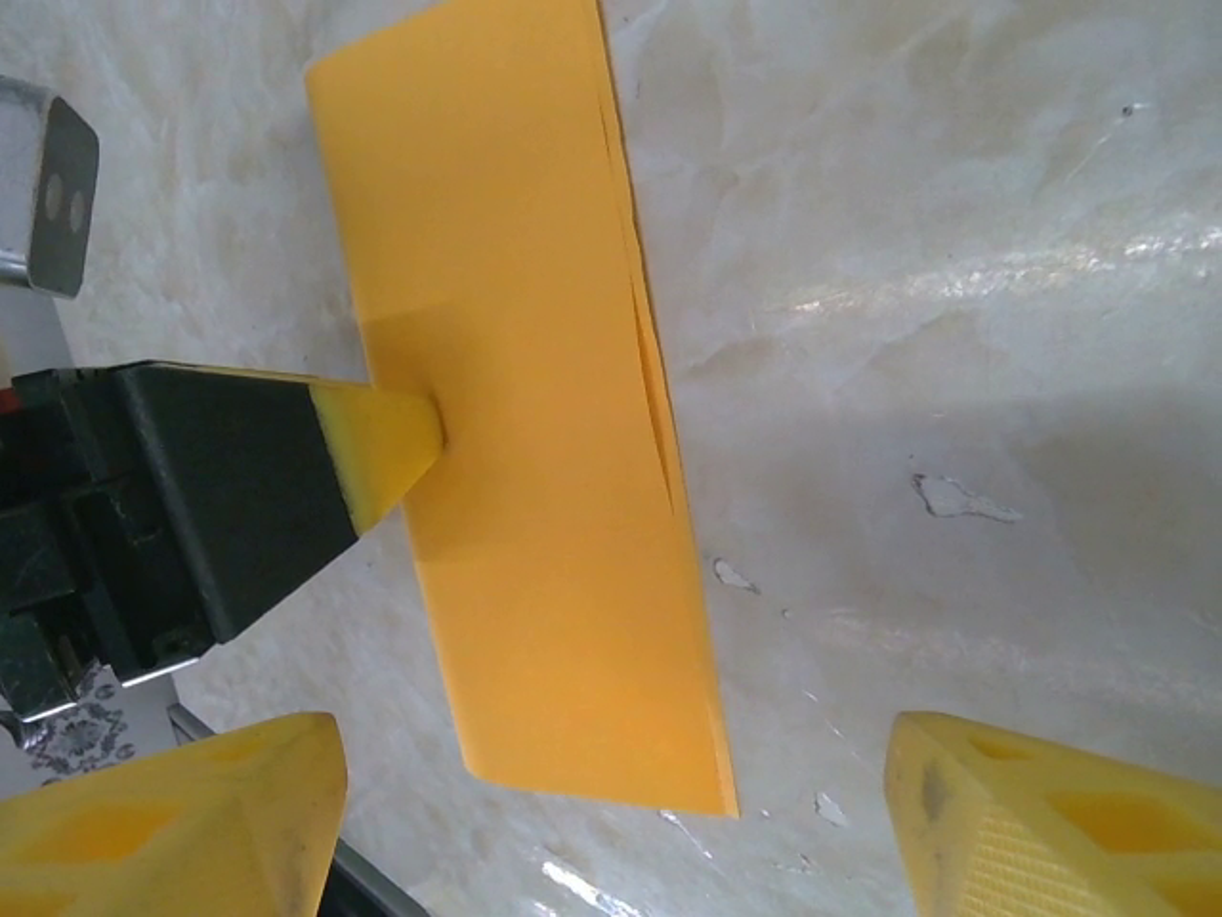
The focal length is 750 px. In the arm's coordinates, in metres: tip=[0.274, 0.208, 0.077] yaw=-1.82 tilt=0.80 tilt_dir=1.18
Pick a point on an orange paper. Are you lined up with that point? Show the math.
Orange paper: at (468, 123)
Where the gripper would land if lowered straight down: (875, 570)
Offset right in the image: about -0.109 m
Offset up in the image: about 0.082 m
Image right, in the arm's axes = (cos(yaw), sin(yaw)) = (cos(-1.82), sin(-1.82)) = (-0.247, -0.969)
Image up, in the arm's axes = (-sin(yaw), cos(yaw)) = (0.969, -0.247)
Move = offset right * image right + offset up * image up = -0.109 * (-0.247, -0.969) + 0.082 * (0.969, -0.247) = (0.106, 0.085) m
New position = tip + move = (0.274, 0.208) + (0.106, 0.085) = (0.380, 0.293) m
Length of the move = sqrt(0.106^2 + 0.085^2) = 0.136 m
Lined up (within 0.02 m)? 0.136 >= 0.02, so no
